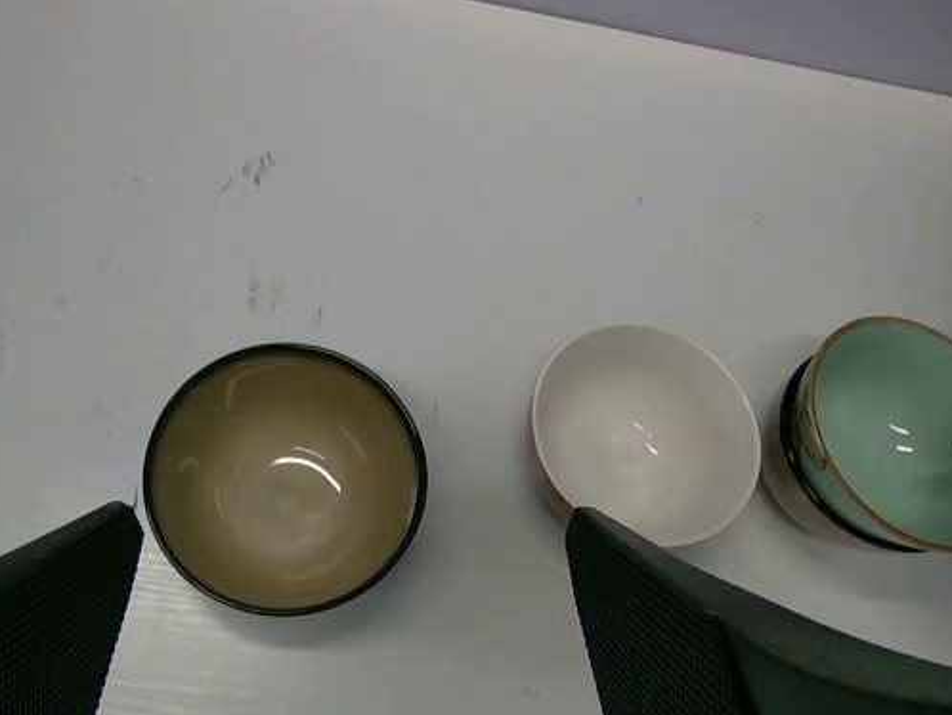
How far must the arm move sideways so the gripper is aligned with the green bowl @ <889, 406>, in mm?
280 millimetres to the right.
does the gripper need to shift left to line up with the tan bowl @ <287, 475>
Yep.
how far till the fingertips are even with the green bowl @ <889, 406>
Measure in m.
0.19 metres.
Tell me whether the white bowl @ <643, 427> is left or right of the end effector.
Right.
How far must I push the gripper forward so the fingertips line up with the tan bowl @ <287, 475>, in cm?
14 centimetres.
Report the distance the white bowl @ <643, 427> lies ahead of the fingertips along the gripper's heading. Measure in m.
0.18 metres.
